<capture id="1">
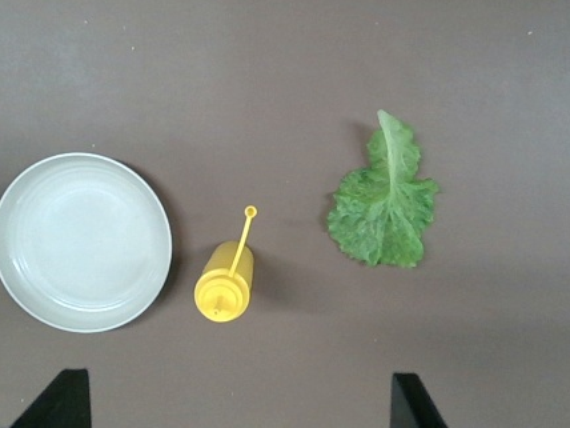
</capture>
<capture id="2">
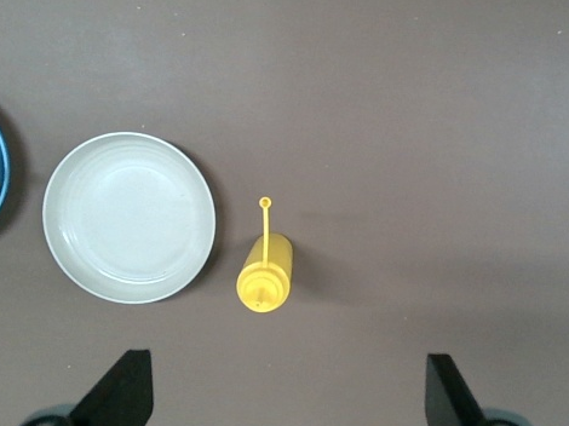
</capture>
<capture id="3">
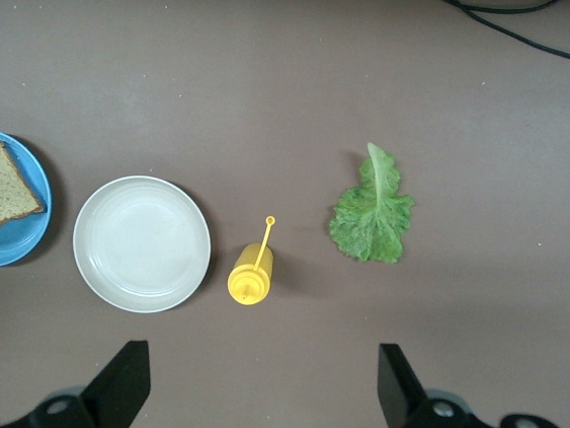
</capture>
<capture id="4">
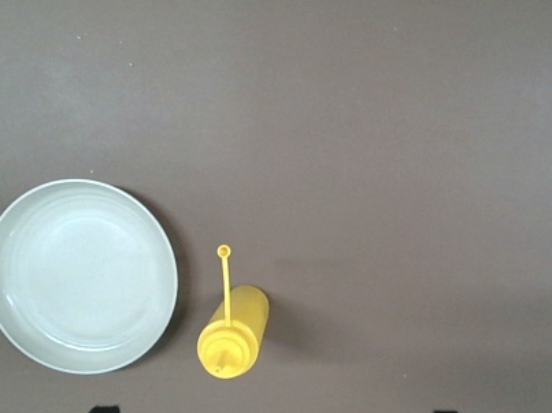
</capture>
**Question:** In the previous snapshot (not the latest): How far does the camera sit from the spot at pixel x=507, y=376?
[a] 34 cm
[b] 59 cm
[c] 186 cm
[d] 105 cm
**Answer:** b

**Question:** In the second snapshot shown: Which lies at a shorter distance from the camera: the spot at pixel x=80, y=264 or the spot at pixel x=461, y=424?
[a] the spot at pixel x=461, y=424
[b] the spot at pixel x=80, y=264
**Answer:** a

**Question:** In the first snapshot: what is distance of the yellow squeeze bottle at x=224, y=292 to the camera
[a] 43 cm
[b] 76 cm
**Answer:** a

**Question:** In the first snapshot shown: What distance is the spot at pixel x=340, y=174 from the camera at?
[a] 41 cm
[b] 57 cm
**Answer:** b

